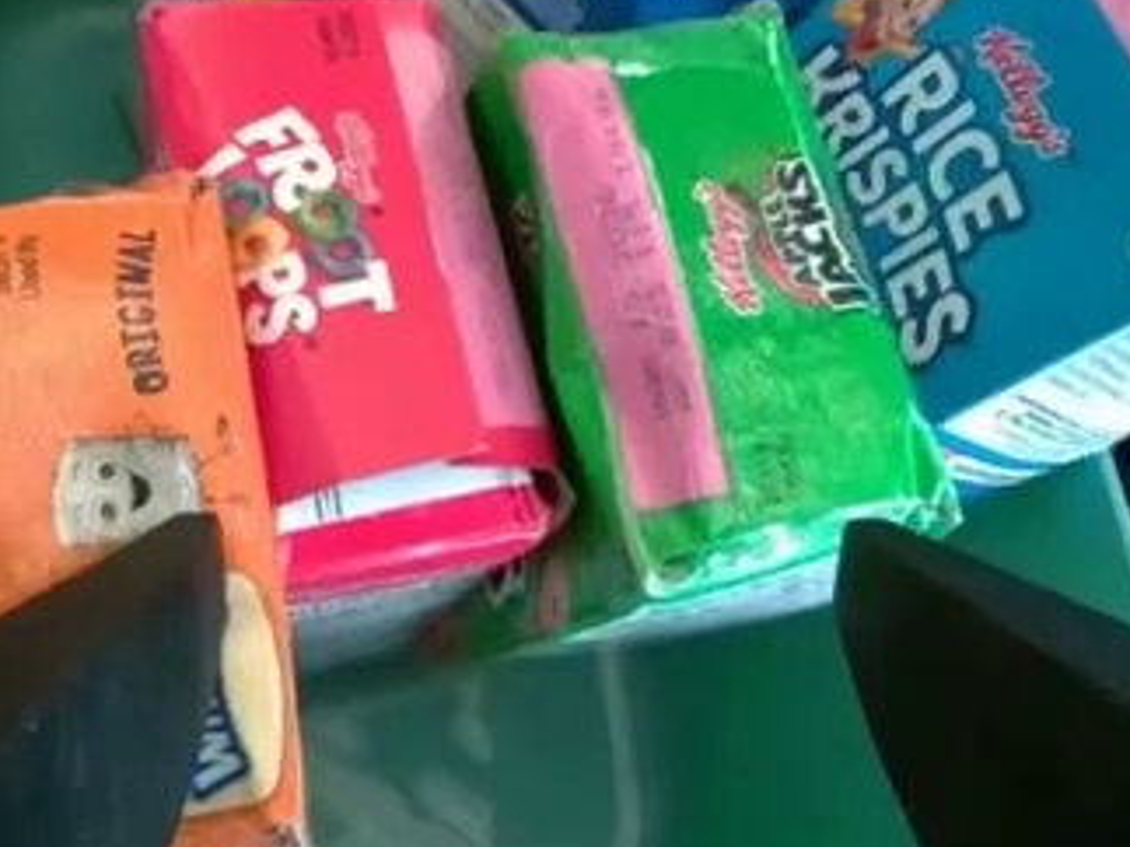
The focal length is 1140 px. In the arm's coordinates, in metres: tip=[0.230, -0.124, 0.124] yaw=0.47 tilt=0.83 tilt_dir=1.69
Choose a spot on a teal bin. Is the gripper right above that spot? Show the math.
Teal bin: pixel (617, 838)
Going straight down, the gripper lands at: (487, 598)
Offset right in the picture ≈ 0.087 m
Offset up in the picture ≈ -0.021 m
Picture right, in the arm's axes = (cos(yaw), sin(yaw)) = (cos(0.47), sin(0.47)) = (0.892, 0.453)
Picture up, in the arm's axes = (-sin(yaw), cos(yaw)) = (-0.453, 0.892)
Move = offset right * picture right + offset up * picture up = 0.087 * (0.892, 0.453) + (-0.021) * (-0.453, 0.892) = (0.087, 0.021) m
Target = tip + move = (0.230, -0.124) + (0.087, 0.021) = (0.317, -0.103) m
Distance to move = sqrt(0.087^2 + 0.021^2) = 0.089 m
Lined up (within 0.02 m)? 0.089 >= 0.02, so no
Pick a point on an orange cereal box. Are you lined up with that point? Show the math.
Orange cereal box: pixel (47, 393)
Going straight down, the gripper lands at: (487, 598)
Offset right in the picture ≈ -0.048 m
Offset up in the picture ≈ 0.016 m
Picture right, in the arm's axes = (cos(yaw), sin(yaw)) = (cos(0.47), sin(0.47)) = (0.892, 0.453)
Picture up, in the arm's axes = (-sin(yaw), cos(yaw)) = (-0.453, 0.892)
Move = offset right * picture right + offset up * picture up = -0.048 * (0.892, 0.453) + 0.016 * (-0.453, 0.892) = (-0.050, -0.007) m
Target = tip + move = (0.230, -0.124) + (-0.050, -0.007) = (0.180, -0.131) m
Distance to move = sqrt((-0.050)^2 + (-0.007)^2) = 0.050 m
Lined up (within 0.02 m)? 0.050 >= 0.02, so no
